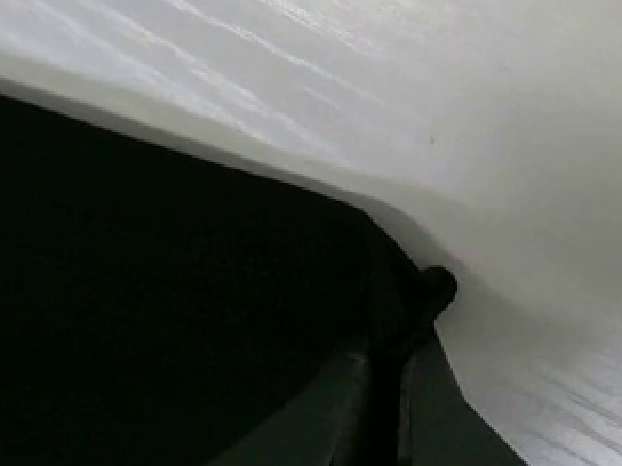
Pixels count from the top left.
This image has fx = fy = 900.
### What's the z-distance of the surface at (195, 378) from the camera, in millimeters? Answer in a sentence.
From the lens, the surface at (195, 378) is about 159 mm away.

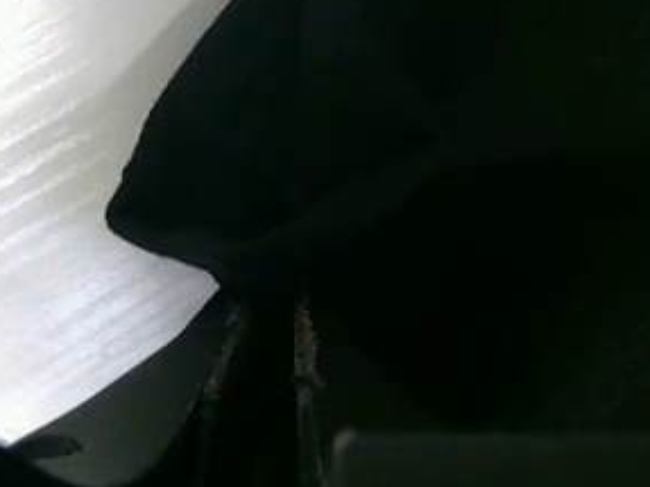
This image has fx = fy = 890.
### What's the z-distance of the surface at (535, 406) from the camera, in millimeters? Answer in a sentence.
From the lens, the surface at (535, 406) is about 176 mm away.

